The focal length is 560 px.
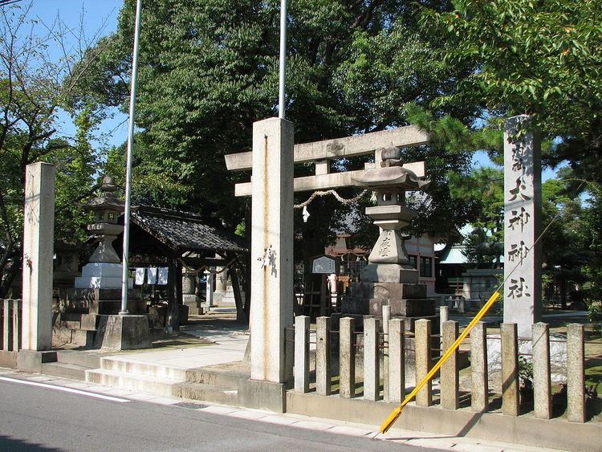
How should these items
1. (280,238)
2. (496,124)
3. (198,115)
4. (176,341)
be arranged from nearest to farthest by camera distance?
(280,238) → (496,124) → (176,341) → (198,115)

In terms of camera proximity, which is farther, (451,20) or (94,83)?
(94,83)

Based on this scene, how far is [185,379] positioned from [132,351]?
344 centimetres

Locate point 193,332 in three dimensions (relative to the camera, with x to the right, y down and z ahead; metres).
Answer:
(-3.58, 3.56, 18.84)

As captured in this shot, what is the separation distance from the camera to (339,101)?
65.5 feet

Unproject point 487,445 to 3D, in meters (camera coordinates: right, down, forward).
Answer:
(2.14, 2.52, 6.48)

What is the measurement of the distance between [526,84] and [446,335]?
3205 millimetres

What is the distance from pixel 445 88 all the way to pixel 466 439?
1399 centimetres

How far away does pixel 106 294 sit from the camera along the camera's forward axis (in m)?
14.4

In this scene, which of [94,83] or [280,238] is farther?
[94,83]

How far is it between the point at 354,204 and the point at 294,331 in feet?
37.9

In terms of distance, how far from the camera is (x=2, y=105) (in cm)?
1600

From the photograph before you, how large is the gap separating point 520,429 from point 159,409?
207 inches

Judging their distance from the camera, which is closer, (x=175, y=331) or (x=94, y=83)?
(x=175, y=331)

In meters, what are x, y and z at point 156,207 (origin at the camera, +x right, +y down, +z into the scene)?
(-5.63, -0.72, 22.08)

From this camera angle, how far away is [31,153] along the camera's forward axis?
689 inches

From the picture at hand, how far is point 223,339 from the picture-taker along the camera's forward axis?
54.7ft

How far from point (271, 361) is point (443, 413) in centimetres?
264

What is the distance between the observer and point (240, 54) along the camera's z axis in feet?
61.9

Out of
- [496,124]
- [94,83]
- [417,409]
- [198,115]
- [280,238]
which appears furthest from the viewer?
[94,83]

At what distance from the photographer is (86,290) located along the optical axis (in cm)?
1454

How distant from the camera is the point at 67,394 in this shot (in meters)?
9.69

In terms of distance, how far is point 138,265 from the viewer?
75.1 ft
